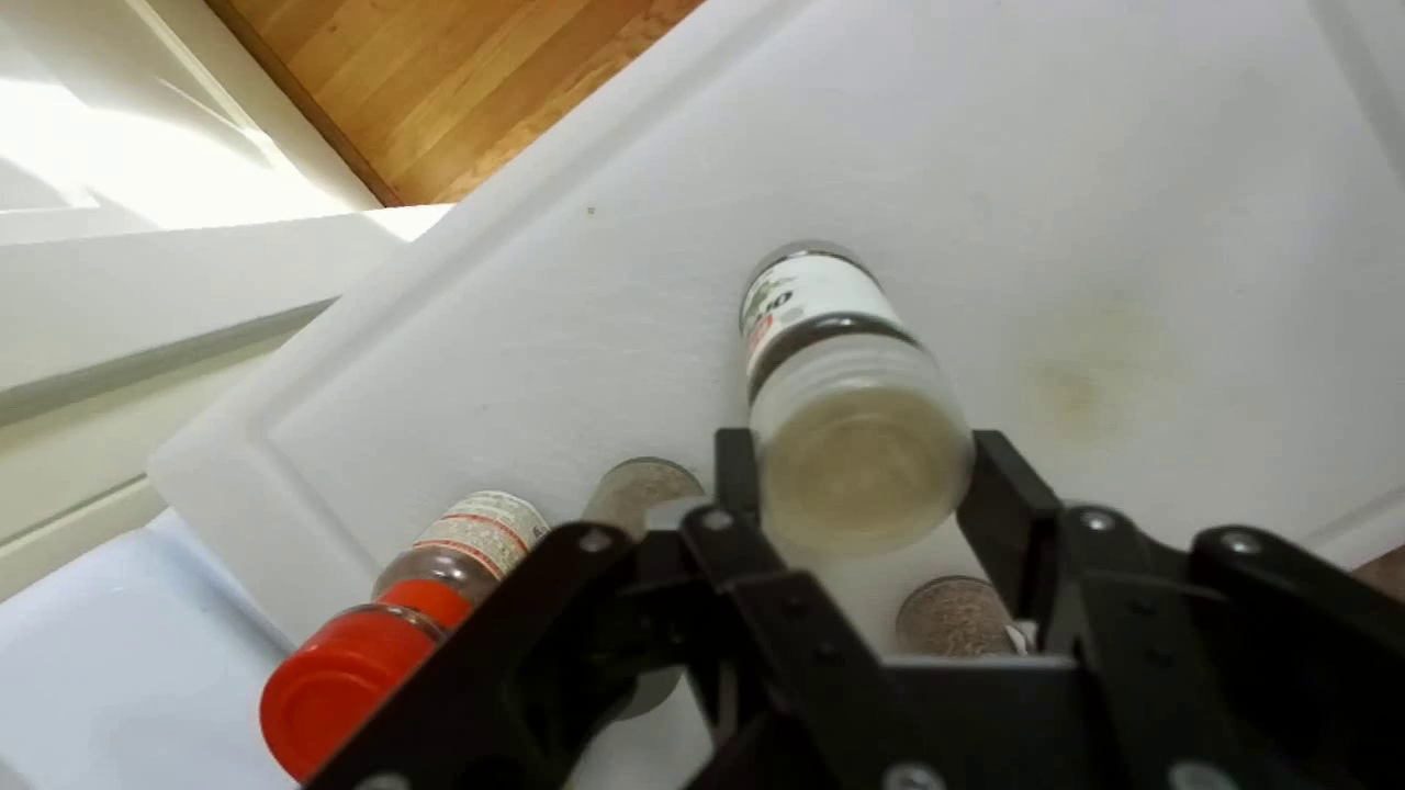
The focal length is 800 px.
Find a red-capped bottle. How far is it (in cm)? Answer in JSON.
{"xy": [339, 680], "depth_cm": 19.8}
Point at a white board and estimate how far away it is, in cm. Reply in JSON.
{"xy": [616, 286], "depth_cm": 28.0}
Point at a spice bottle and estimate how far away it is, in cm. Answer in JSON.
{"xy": [818, 295], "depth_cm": 21.0}
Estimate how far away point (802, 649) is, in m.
0.089
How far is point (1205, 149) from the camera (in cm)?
25.2
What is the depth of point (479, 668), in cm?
9.2
